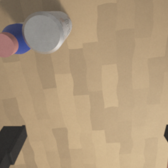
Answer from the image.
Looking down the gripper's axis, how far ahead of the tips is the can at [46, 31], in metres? Close to 0.105 m.
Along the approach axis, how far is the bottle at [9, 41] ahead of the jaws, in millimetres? Looks like 98 mm.
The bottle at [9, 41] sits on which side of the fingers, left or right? It's left for the bottle at [9, 41].
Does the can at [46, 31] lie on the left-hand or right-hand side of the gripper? Left.
